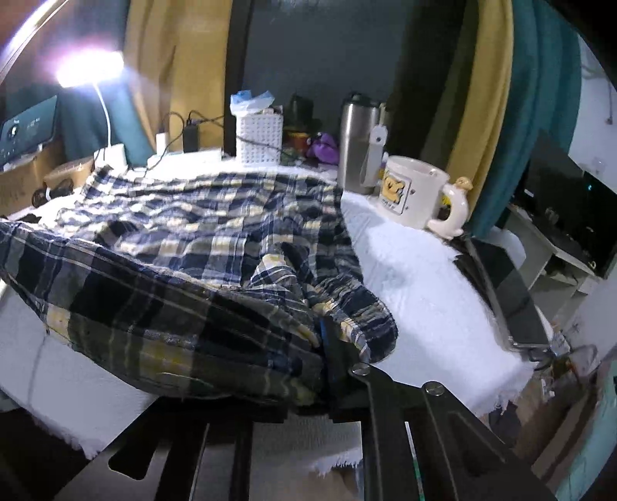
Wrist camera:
Prompt: Find the distance between point (379, 426) and the camera. Answer in centimetres. Leave out the unit.
Response: 5.3

Prompt: Can you measure point (379, 426) to point (191, 326) (centimetres)? Leave out the unit.
Response: 6.4

Prompt: distance from camera to point (349, 312) (centimetres)? Leave out the unit.
Response: 14.3

Prompt: Along the viewing direction, how far away is point (462, 292) (centimetres)? Leave out the unit.
Response: 21.5

Prompt: Is point (300, 441) farther from the camera than point (199, 412)? Return a boolean.
Response: True

Prompt: depth of point (334, 373)
Answer in centimetres. Leave out the unit.
Response: 8.2

